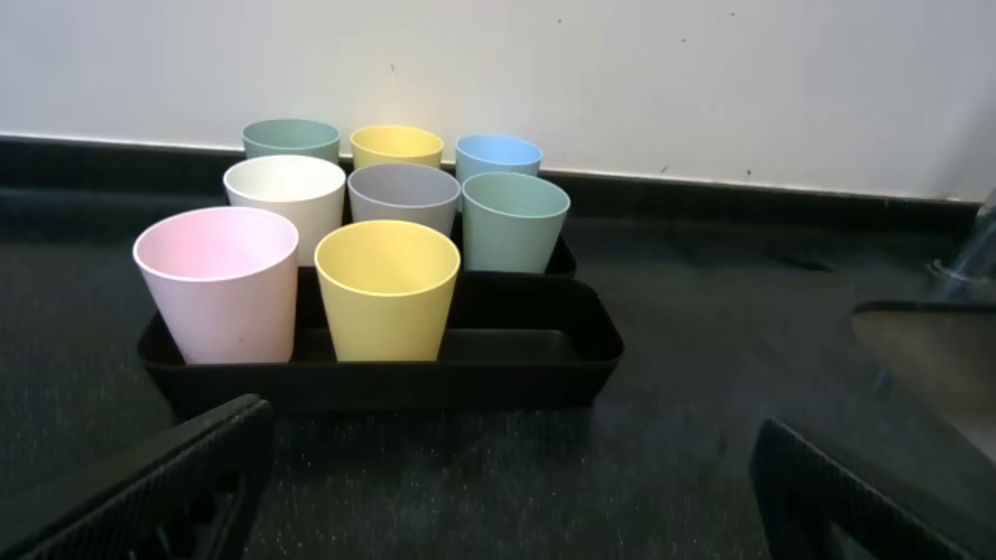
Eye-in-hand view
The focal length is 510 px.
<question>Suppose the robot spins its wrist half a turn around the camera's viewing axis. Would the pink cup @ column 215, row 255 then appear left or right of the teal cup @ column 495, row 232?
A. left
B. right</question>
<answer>B.</answer>
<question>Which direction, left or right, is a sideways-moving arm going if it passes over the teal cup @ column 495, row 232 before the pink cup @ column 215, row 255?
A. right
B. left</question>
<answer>B.</answer>
